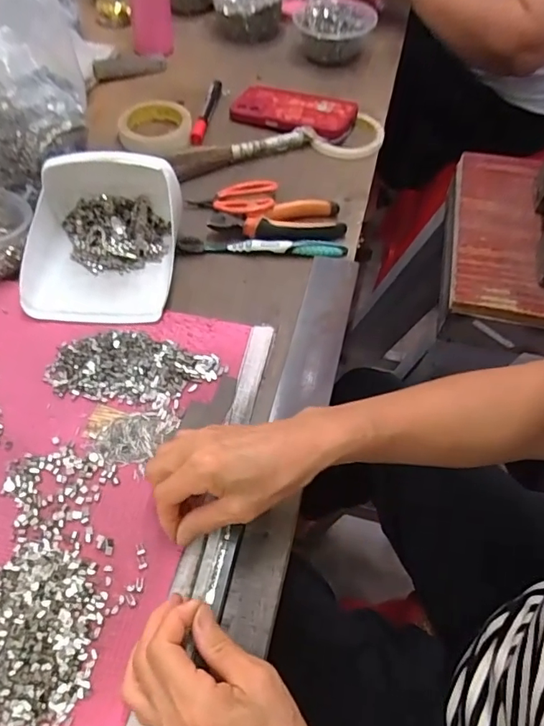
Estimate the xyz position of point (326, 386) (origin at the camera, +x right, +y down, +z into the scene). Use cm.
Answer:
(4.6, 2.9, 47.3)

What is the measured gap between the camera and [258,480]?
32.2 cm

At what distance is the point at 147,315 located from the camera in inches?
19.54

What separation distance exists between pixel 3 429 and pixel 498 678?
17.88 inches

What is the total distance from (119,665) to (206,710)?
99 mm

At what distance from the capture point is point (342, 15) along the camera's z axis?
2.678ft

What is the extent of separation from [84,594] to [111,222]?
39.1 cm

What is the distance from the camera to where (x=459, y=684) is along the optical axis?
421mm

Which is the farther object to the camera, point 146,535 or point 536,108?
point 536,108

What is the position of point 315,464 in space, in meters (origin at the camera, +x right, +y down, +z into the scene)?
(0.027, 0.073, 0.333)

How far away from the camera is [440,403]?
385 millimetres

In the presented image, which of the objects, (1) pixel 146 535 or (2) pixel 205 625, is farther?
(1) pixel 146 535

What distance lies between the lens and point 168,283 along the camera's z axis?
0.52 meters

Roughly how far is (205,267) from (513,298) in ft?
1.14

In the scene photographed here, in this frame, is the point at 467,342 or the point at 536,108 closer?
the point at 467,342

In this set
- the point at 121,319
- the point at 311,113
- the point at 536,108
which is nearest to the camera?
the point at 121,319

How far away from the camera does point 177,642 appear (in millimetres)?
271

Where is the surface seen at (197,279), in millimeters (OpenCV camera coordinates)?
(-86, -81, 547)

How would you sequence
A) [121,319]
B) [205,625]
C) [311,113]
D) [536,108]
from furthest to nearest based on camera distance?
[536,108]
[311,113]
[121,319]
[205,625]

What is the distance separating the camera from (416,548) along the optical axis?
79.5 centimetres

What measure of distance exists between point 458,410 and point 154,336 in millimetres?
281

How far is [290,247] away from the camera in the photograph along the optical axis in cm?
57.2

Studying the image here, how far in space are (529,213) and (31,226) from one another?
61.1 cm
